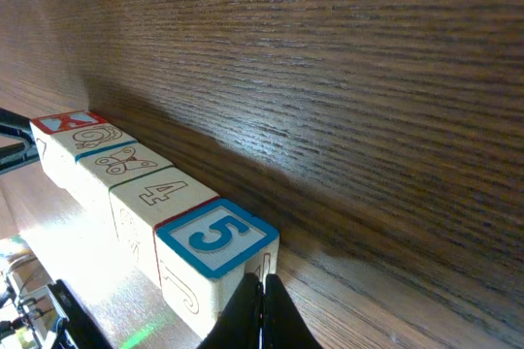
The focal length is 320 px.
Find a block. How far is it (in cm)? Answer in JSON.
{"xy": [217, 243], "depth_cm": 9.5}
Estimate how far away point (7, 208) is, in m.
0.734
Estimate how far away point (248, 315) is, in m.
0.067
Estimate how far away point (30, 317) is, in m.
1.720
